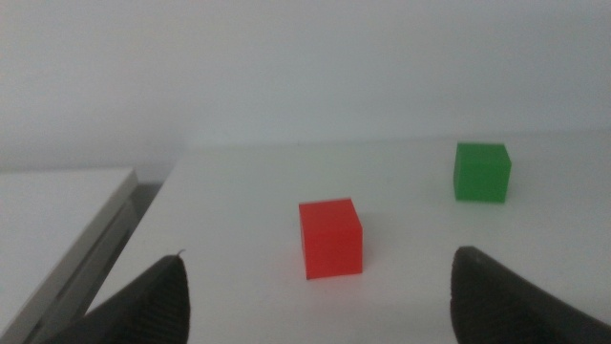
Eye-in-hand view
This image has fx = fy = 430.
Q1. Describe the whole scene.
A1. A red cube and a green cube sit apart on a pale, flat surface, with the green one farther back and to the right. Two dark gripper fingers reach in from the bottom corners, and a plain light background fills the top. A pale raised edge with a dark side runs along the left.

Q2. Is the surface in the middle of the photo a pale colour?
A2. Yes, the surface is pale, close to white or light grey.

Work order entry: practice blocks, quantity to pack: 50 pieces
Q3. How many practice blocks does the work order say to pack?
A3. The work order says to pack 50 pieces.

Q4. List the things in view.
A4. Red cube, green cube, pale surface, two dark gripper fingers, pale raised edge

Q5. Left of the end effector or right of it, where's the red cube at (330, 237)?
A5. right

